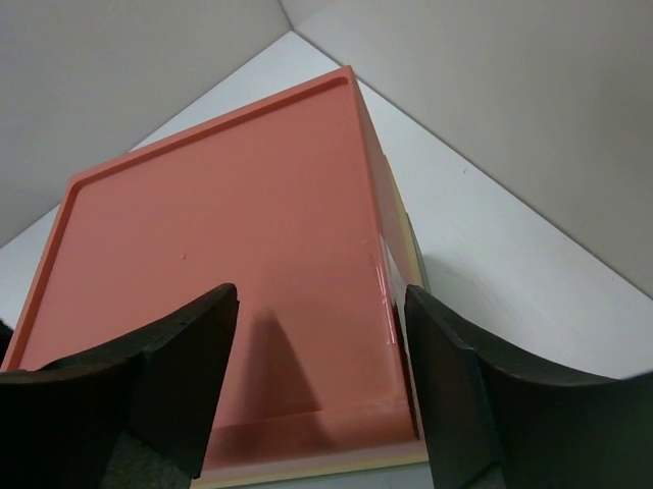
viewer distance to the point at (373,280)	0.143 m
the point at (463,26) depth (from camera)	0.277 m
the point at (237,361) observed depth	0.148 m
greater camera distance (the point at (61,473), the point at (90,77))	the point at (90,77)
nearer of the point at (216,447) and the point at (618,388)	the point at (618,388)
